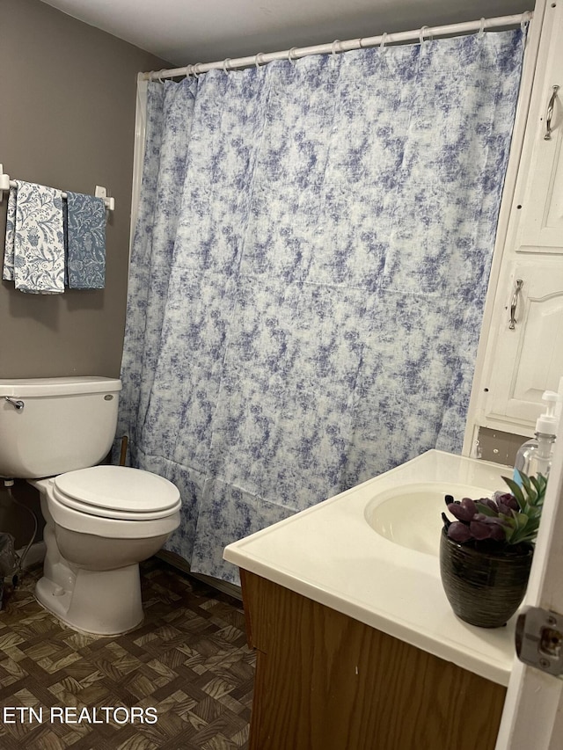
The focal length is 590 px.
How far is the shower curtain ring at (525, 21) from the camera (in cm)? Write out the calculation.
Edges: (530, 12), (524, 34)
Physical span ≈ 6.6 cm
Apparent span = √((530 − 524)² + (34 − 12)²) = 23 px
Distance = focal length × physical span / apparent span = 590 × 6.6 / 23 = 169.3 cm
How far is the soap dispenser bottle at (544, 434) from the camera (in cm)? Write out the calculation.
Edges: (547, 390), (530, 476)
Physical span ≈ 15.6 cm
Apparent span = √((547 − 530)² + (476 − 390)²) = 88 px
Distance = focal length × physical span / apparent span = 590 × 15.6 / 88 = 104.6 cm
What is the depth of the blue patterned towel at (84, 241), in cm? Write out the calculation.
Edges: (86, 194), (86, 290)
Physical span ≈ 37.9 cm
Apparent span = 290 − 194 = 96 px
Distance = focal length × physical span / apparent span = 590 × 37.9 / 96 = 232.9 cm
